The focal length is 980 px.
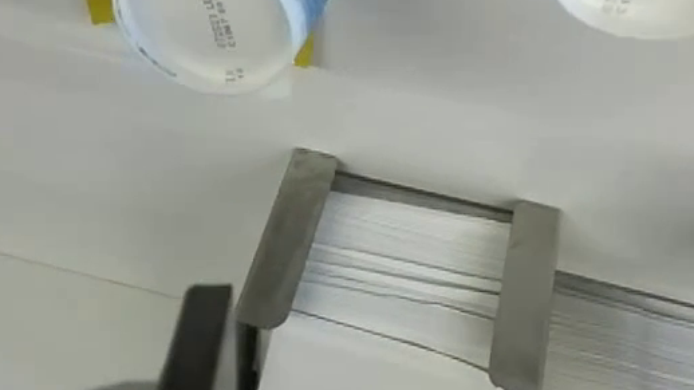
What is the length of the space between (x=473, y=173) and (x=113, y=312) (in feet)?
0.87

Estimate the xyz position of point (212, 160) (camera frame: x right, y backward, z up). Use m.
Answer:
(-0.073, -0.526, 0.019)

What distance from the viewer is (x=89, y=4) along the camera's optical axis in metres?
0.46

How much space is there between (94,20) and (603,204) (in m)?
0.26

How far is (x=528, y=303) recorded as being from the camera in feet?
1.49

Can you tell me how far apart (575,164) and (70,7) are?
253 millimetres

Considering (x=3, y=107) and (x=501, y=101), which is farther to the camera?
(x=3, y=107)

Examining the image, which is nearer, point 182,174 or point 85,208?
point 182,174

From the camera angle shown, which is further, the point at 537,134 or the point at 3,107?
the point at 3,107

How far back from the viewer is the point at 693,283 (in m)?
0.52

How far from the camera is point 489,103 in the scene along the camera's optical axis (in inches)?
17.88

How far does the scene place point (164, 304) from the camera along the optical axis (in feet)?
2.07

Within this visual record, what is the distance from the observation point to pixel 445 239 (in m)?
0.49

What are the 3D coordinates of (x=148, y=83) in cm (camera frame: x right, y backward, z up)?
(-10.1, -49.4, 5.6)

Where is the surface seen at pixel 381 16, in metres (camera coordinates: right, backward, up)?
(0.015, -0.430, 0.078)

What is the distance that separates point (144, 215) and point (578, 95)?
0.27 meters

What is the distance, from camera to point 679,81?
1.382ft

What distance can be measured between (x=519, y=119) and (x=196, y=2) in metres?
0.20

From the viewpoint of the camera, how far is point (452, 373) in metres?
0.46

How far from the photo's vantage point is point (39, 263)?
0.64m

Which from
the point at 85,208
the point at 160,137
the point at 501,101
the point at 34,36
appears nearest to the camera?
the point at 501,101

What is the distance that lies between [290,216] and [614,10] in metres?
0.23

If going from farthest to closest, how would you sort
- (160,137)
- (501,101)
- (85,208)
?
(85,208), (160,137), (501,101)
